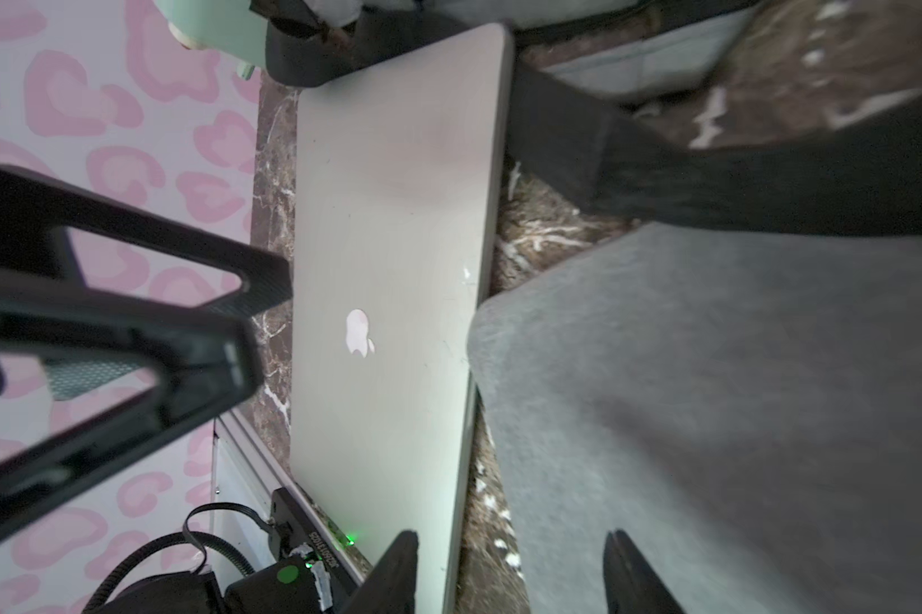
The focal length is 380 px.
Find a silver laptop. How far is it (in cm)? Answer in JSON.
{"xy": [401, 129], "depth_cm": 21.4}
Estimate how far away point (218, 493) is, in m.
0.51
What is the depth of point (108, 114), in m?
0.37
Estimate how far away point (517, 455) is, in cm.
16.0
